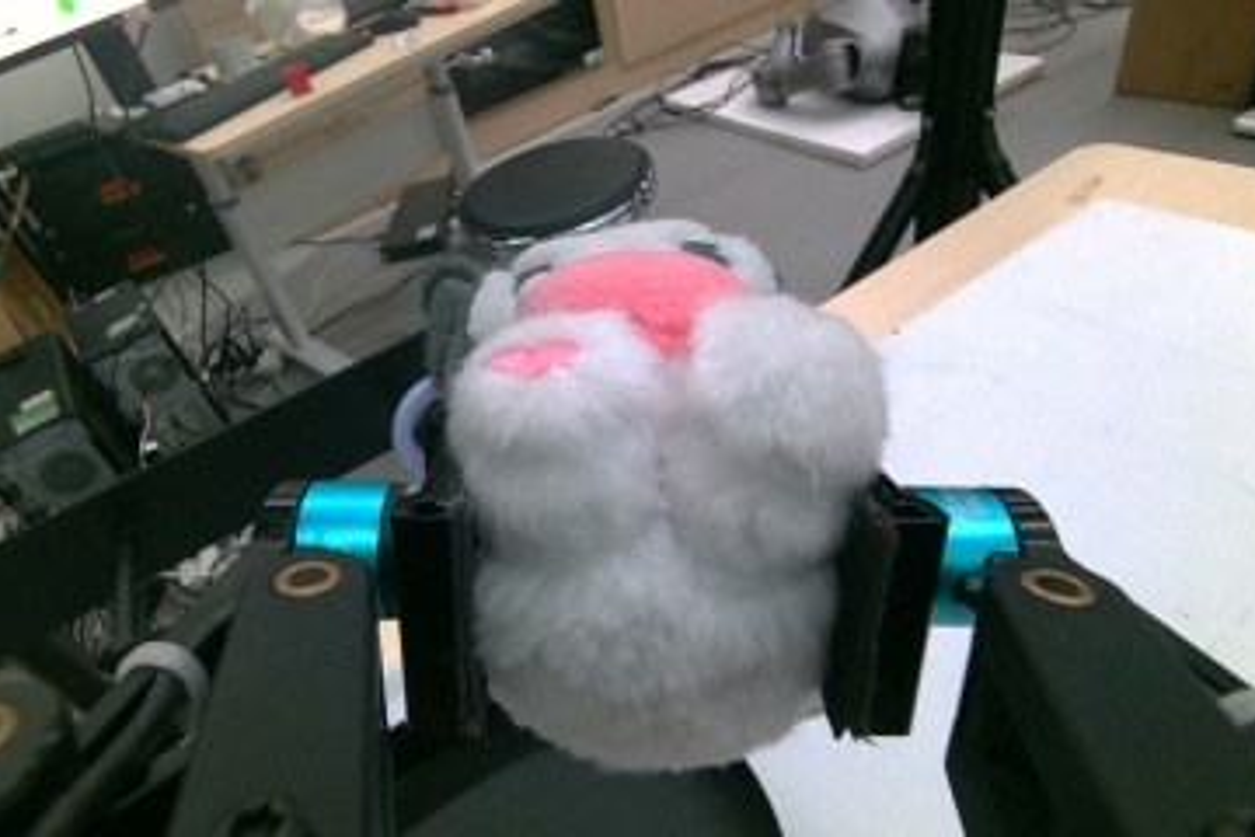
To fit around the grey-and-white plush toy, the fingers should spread 3.8 centimeters.
